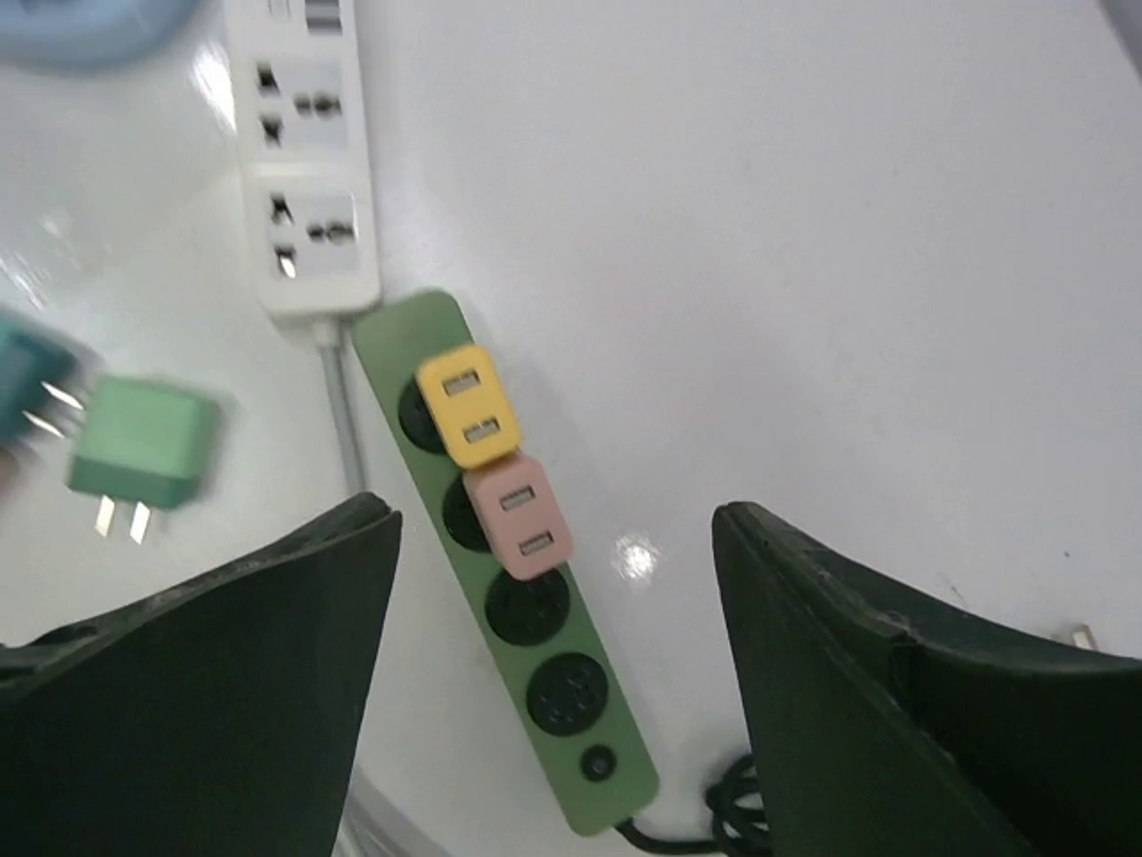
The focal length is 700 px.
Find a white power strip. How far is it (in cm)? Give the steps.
Location: (306, 161)
Opposite edges: (241, 162), (369, 149)
Span in the image = sqrt((369 - 241)^2 + (162 - 149)^2) = 129 px
Real span: about 4.8 cm
Distance = focal length * real span / span in the image = 700 * 4.8 / 129 = 26.0 cm
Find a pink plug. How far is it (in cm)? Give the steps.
Location: (520, 518)
Opposite edges: (497, 463), (544, 571)
Span in the image = sqrt((544 - 497)^2 + (571 - 463)^2) = 118 px
Real span: about 4.2 cm
Distance = focal length * real span / span in the image = 700 * 4.2 / 118 = 24.9 cm
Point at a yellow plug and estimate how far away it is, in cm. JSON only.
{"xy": [468, 404], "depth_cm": 24.1}
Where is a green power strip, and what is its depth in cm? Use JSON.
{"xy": [557, 702], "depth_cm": 30.0}
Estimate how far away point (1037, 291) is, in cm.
39.0
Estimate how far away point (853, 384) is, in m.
0.363
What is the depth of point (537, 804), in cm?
33.1
